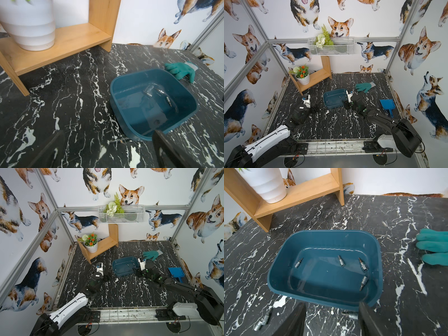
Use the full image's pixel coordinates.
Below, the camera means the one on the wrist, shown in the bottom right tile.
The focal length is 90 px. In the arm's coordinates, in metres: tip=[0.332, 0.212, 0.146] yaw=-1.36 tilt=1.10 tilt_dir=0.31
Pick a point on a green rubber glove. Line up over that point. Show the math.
Green rubber glove: pixel (442, 246)
Going straight down, the gripper lands at: (344, 316)
Offset right in the picture: about 0.237 m
Offset up in the picture: about 0.127 m
Picture right, in the arm's axes = (cos(yaw), sin(yaw)) = (cos(-1.36), sin(-1.36)) = (0.209, -0.978)
Picture up, in the arm's axes = (-sin(yaw), cos(yaw)) = (0.978, 0.209)
Move = offset right * picture right + offset up * picture up = 0.237 * (0.209, -0.978) + 0.127 * (0.978, 0.209) = (0.174, -0.205) m
Target = tip + move = (0.332, 0.212) + (0.174, -0.205) = (0.506, 0.007) m
Length of the move = sqrt(0.174^2 + (-0.205)^2) = 0.269 m
Lined up before moving (within 0.02 m)? 0.269 >= 0.02, so no
